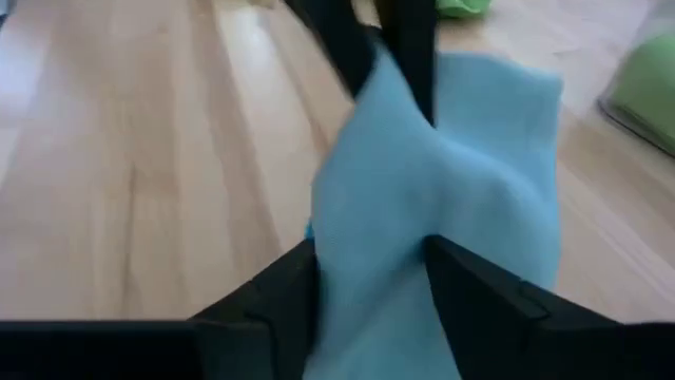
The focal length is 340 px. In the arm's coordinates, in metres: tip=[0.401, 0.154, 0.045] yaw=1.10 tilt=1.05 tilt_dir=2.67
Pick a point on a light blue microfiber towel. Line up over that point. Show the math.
Light blue microfiber towel: at (416, 181)
Going straight down, the gripper lands at: (372, 249)
Offset right in the image ≈ 0.010 m
Offset up in the image ≈ 0.006 m
Image right, in the arm's axes = (cos(yaw), sin(yaw)) = (cos(1.10), sin(1.10)) = (0.454, 0.891)
Image up, in the arm's axes = (-sin(yaw), cos(yaw)) = (-0.891, 0.454)
Move = offset right × image right + offset up × image up = 0.010 × (0.454, 0.891) + 0.006 × (-0.891, 0.454) = (-0.001, 0.012) m
New position = tip + move = (0.401, 0.154) + (-0.001, 0.012) = (0.400, 0.166) m
Length of the move = √((-0.001)² + 0.012²) = 0.012 m
Lined up before the move (within 0.02 m)? 0.012 < 0.02, so yes
